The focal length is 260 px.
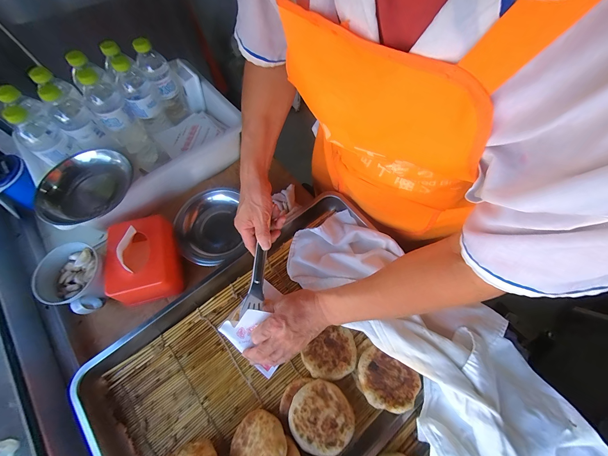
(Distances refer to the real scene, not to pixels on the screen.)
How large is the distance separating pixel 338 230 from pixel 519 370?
0.382m

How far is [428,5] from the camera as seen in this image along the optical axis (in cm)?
15.2

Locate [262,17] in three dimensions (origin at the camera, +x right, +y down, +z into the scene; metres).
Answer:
(-0.050, -0.251, 0.305)

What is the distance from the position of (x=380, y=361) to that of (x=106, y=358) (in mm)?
455

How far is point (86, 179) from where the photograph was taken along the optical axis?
1.607 feet

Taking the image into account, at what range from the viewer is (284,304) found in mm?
415

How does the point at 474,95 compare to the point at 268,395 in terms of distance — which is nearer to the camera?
the point at 474,95

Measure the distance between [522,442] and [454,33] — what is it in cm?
51.7

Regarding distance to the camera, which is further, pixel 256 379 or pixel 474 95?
pixel 256 379

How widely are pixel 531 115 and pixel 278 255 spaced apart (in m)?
0.444

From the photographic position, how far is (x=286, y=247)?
0.539m

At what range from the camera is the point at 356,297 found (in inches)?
14.30

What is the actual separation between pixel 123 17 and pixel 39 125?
759 millimetres

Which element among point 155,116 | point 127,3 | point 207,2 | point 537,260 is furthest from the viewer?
point 207,2

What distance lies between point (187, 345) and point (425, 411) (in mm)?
417

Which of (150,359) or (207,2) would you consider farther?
(207,2)

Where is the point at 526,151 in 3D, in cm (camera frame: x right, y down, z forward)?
(14.8, -5.1, 17.0)

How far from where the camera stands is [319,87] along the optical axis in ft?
0.848

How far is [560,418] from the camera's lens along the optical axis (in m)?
0.380

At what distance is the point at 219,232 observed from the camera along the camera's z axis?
22.16 inches

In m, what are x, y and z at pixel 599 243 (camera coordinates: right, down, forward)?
(0.192, 0.010, 0.167)

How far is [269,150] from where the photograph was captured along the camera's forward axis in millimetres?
442

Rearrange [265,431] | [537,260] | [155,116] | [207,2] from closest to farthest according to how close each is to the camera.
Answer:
[537,260] → [265,431] → [155,116] → [207,2]
